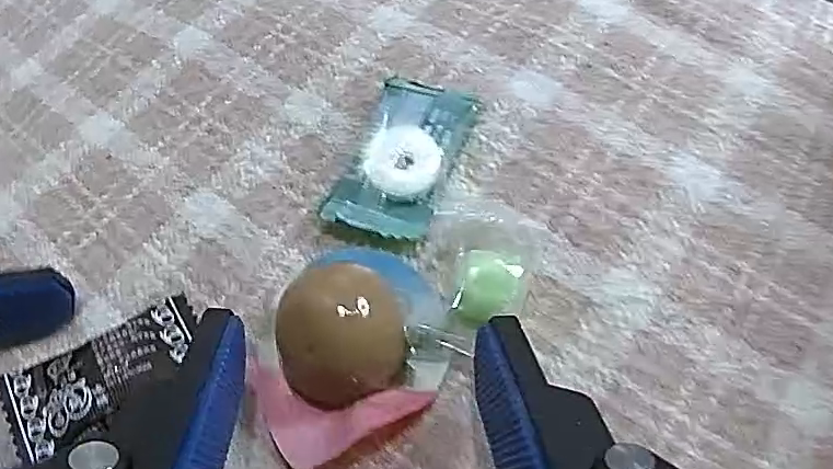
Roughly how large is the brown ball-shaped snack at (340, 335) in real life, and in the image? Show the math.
True span ≈ 2.7 cm
Edges: (323, 265), (356, 399)
Span in the image = sqrt((356 - 323)^2 + (399 - 265)^2) = 138 px
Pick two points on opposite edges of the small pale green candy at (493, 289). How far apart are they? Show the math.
True span ≈ 1.5 cm
Edges: (458, 284), (525, 295)
Span in the image = sqrt((525 - 458)^2 + (295 - 284)^2) = 68 px
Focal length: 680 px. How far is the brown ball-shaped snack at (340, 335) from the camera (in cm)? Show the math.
Distance from the camera = focal length * true span / span in the image = 680 * 2.7 / 138 = 13.3 cm
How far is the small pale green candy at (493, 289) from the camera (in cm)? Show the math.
Distance from the camera = focal length * true span / span in the image = 680 * 1.5 / 68 = 15.0 cm
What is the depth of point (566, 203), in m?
0.150
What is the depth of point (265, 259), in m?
0.155
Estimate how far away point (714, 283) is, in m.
0.131
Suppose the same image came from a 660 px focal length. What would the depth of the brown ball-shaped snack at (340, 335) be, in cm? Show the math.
Distance from the camera = focal length * true span / span in the image = 660 * 2.7 / 138 = 12.9 cm
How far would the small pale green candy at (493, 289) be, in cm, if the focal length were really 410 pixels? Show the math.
Distance from the camera = focal length * true span / span in the image = 410 * 1.5 / 68 = 9.0 cm
